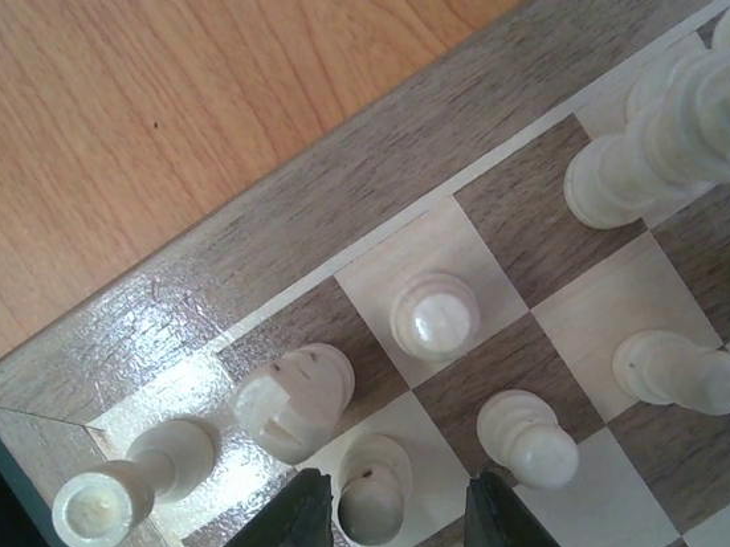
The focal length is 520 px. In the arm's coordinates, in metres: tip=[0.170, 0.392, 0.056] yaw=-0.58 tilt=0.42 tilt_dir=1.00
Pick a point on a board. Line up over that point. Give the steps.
Board: at (686, 513)
Where the gripper would land: (403, 500)
Error right in the image ≈ 0.062 m
Error up in the image ≈ -0.009 m
Image right, in the arm's axes = (cos(yaw), sin(yaw)) = (cos(-0.58), sin(-0.58)) = (0.836, -0.548)
Image up, in the arm's axes = (-sin(yaw), cos(yaw)) = (0.548, 0.836)
Move = error right * image right + error up * image up = 0.062 * (0.836, -0.548) + (-0.009) * (0.548, 0.836) = (0.047, -0.041) m
Goal = tip + move = (0.170, 0.392) + (0.047, -0.041) = (0.217, 0.351) m
Length of the move = sqrt(0.047^2 + (-0.041)^2) = 0.062 m
Lined up to begin with (within 0.02 m)? 0.062 >= 0.02, so no
